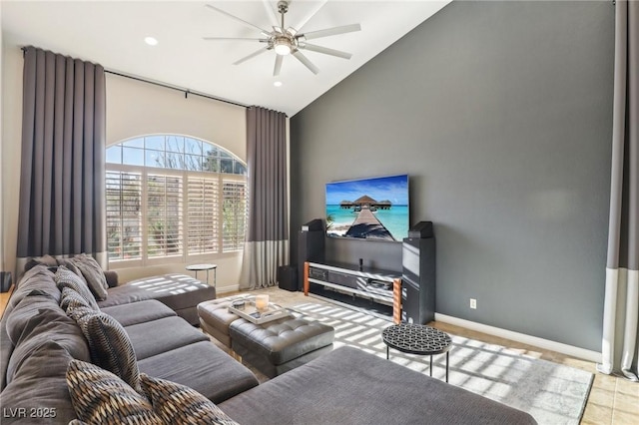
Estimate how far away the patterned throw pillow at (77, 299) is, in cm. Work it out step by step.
Endpoints: (60, 305), (90, 305)
Real span: about 17.1 cm
Span in the image = 90 - 60 = 30 px
Focal length: about 300 px
Distance from the camera = focal length * real span / span in the image = 300 * 17.1 / 30 = 171.0 cm
